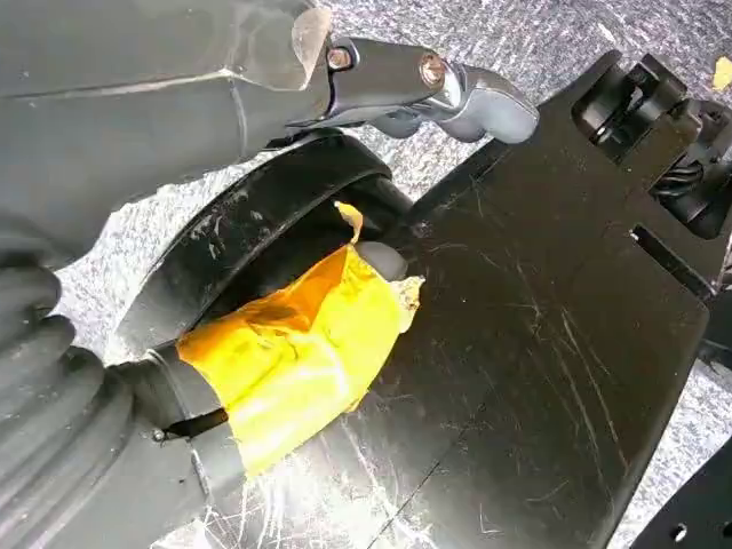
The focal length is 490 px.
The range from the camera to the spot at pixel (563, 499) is 0.119m.
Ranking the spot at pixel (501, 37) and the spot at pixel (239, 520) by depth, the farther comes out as the spot at pixel (501, 37).
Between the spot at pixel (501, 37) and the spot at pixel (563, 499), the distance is 0.536m.
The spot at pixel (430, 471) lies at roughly 0.119m from the camera.
